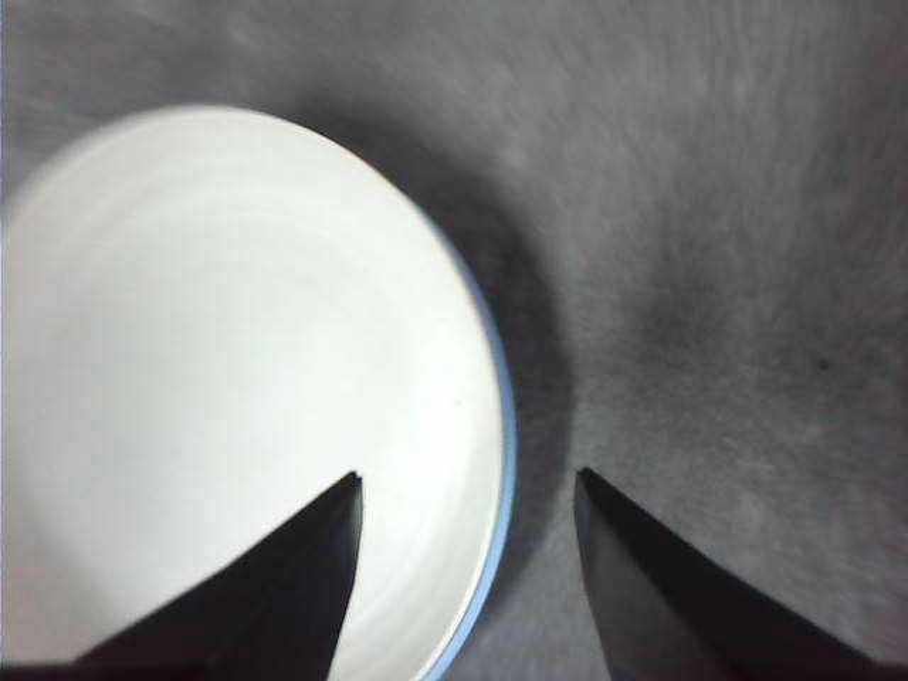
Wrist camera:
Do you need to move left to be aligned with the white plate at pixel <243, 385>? Yes
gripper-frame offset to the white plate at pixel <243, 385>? Left: 79mm / down: 26mm / forward: 102mm
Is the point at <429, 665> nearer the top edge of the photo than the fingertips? No
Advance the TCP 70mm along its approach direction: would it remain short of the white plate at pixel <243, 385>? Yes
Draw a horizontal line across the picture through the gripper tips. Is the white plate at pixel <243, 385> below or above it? Above
